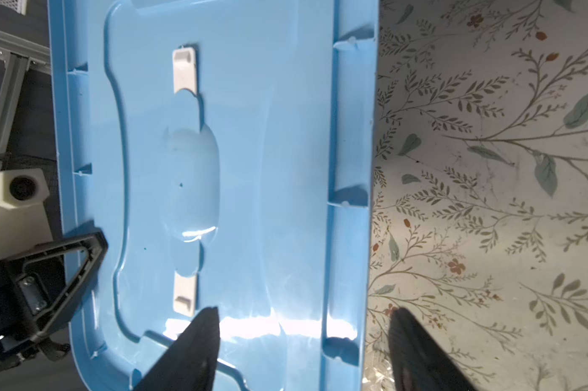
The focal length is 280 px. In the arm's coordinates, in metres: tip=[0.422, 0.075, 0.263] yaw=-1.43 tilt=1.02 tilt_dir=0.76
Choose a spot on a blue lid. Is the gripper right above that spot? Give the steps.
Blue lid: pixel (219, 180)
Going straight down, the gripper lands at: (366, 307)
Offset right in the image: about -0.070 m
Offset up in the image: about 0.058 m
Image right, in the arm's axes = (cos(yaw), sin(yaw)) = (cos(-1.43), sin(-1.43)) = (0.140, -0.990)
Image up, in the arm's axes = (-sin(yaw), cos(yaw)) = (0.990, 0.140)
Move = offset right * image right + offset up * image up = -0.070 * (0.140, -0.990) + 0.058 * (0.990, 0.140) = (0.048, 0.077) m
New position = tip + move = (0.422, 0.075) + (0.048, 0.077) = (0.470, 0.152) m
Distance to move = sqrt(0.048^2 + 0.077^2) = 0.091 m
Lined up (within 0.02 m)? 0.091 >= 0.02, so no
